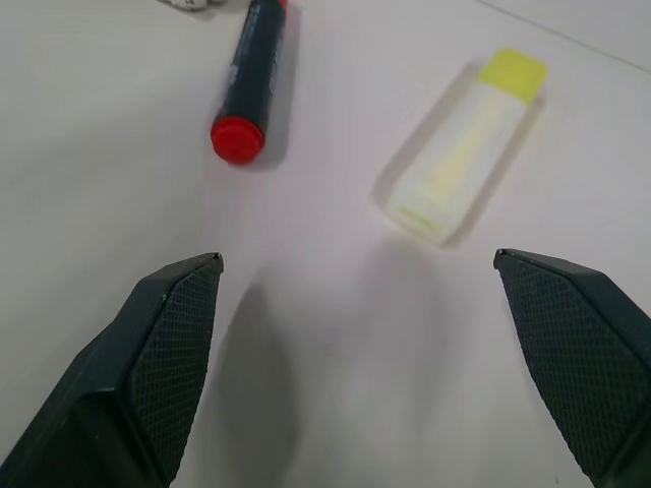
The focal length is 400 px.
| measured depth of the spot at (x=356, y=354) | 11 cm |
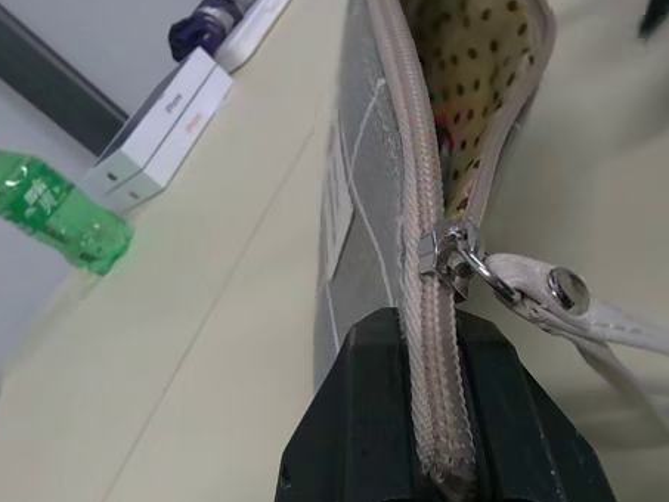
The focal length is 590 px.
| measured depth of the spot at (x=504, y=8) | 13 cm |
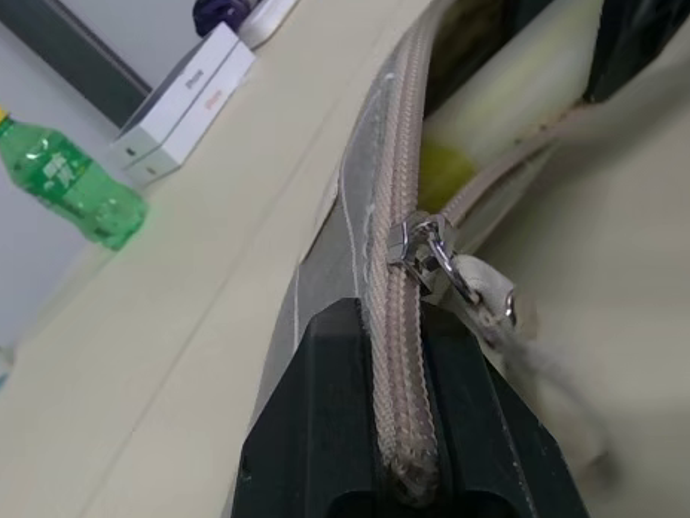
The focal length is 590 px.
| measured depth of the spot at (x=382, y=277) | 8 cm |
